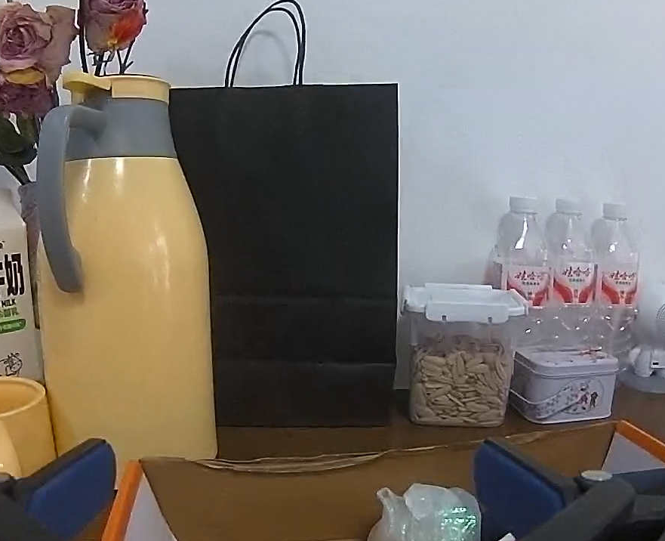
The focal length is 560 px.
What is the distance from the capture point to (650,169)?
2.122 ft

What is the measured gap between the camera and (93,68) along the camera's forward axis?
45.7 cm

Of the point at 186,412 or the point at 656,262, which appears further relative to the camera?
the point at 656,262

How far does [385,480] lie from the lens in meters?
0.33

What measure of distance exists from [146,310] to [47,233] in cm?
9.1

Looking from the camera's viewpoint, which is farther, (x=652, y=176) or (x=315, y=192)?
(x=652, y=176)

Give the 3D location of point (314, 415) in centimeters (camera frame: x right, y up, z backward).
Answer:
(-1.7, -13.9, -53.0)

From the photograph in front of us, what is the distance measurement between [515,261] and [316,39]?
0.34 m

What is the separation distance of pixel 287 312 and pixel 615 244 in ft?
1.32

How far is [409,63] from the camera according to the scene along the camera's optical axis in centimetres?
61.3

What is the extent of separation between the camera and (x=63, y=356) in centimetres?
37.3

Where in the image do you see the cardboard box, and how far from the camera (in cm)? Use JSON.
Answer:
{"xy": [338, 506], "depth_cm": 32.1}

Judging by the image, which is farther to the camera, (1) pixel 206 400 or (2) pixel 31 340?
(2) pixel 31 340

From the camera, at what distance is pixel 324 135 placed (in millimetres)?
510

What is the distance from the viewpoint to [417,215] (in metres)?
0.64

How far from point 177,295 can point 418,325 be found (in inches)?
9.09

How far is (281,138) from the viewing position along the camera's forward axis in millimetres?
513

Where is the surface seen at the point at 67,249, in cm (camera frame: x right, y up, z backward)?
(-17.0, 1.5, -33.4)
